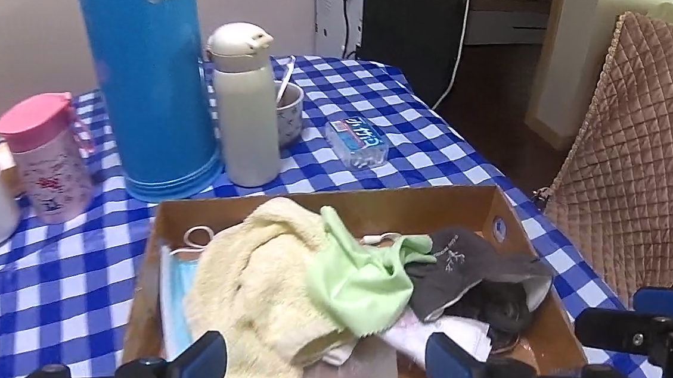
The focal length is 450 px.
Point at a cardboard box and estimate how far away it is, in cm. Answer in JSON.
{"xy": [508, 235], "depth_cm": 41.3}
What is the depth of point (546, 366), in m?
0.337
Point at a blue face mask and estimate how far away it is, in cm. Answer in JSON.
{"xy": [172, 294], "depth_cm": 37.9}
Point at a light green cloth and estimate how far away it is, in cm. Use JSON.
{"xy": [362, 283], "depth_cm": 33.0}
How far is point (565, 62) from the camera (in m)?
1.762
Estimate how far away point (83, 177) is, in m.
0.486
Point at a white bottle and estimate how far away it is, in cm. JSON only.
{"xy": [246, 109], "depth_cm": 46.1}
